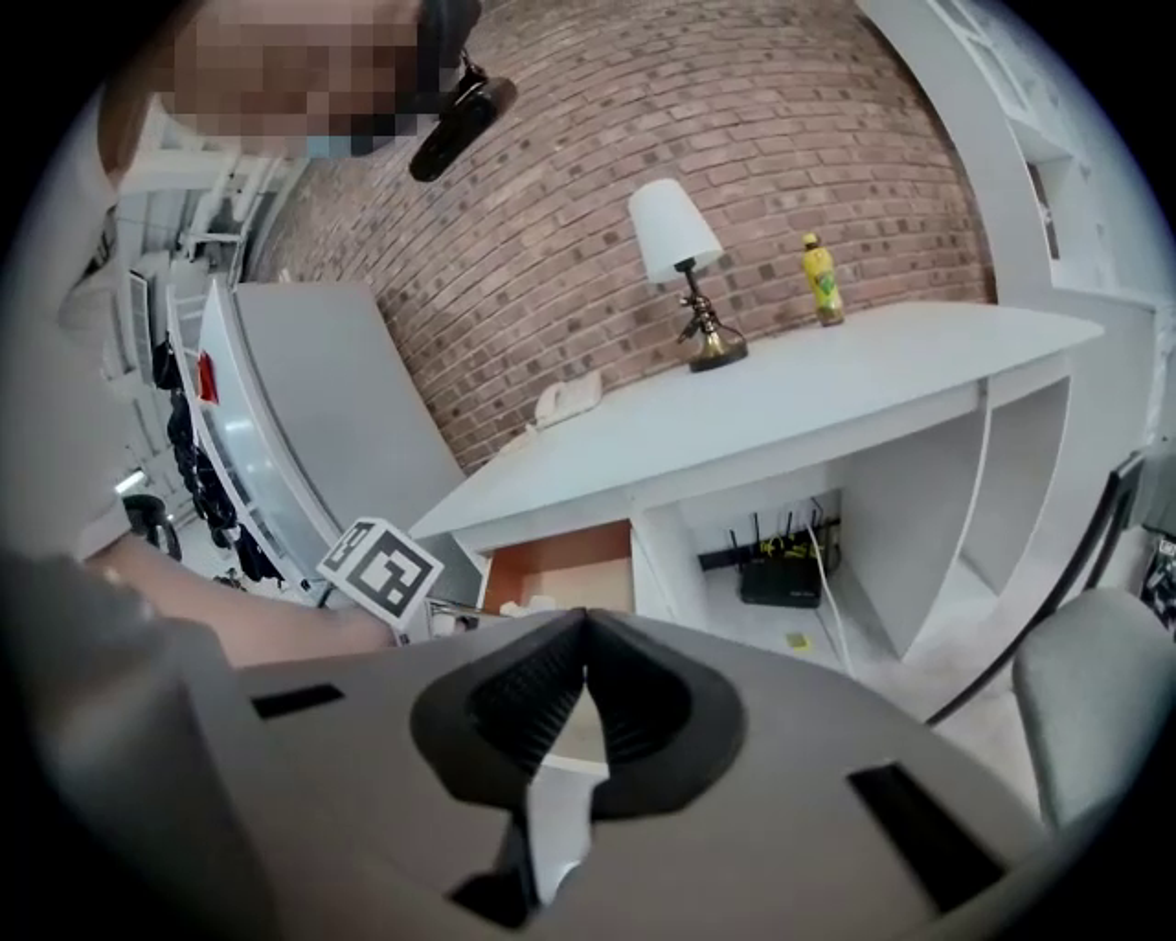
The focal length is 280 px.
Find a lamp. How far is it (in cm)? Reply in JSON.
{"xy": [675, 239], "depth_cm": 40.2}
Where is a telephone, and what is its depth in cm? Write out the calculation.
Pixel: (561, 399)
Endpoints: (535, 410), (601, 388)
Size in the image = √((601 − 535)² + (410 − 388)²) = 70 px
True size ≈ 18.0 cm
Distance = focal length × true size / size in the image = 280 × 18.0 / 70 = 72.0 cm
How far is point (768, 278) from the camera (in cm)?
58.9
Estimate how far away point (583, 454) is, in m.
0.38
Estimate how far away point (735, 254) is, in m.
0.58
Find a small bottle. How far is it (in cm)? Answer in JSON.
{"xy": [818, 263], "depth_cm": 41.8}
